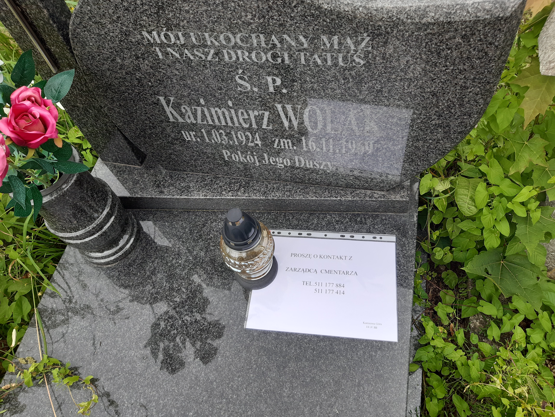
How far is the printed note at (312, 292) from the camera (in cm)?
87.8
